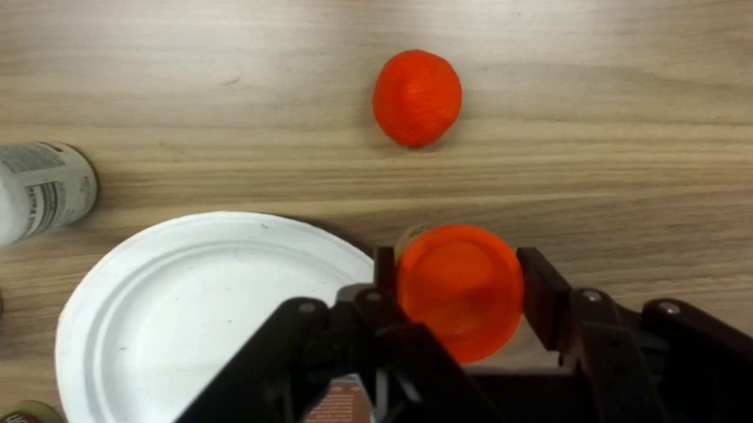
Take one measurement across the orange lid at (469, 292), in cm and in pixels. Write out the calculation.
Real size ≈ 5.0 cm
Edges: (413, 241), (513, 331)
Size in the image = √((513 − 413)² + (331 − 241)²) = 135 px
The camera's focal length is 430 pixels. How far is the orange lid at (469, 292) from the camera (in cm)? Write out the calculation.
Distance from the camera = focal length × real size / size in the image = 430 × 5.0 / 135 = 15.9 cm
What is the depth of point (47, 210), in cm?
20.5
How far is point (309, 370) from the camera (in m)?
0.11
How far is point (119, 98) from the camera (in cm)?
23.2
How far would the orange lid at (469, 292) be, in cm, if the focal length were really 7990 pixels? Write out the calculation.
Distance from the camera = focal length × real size / size in the image = 7990 × 5.0 / 135 = 295.9 cm
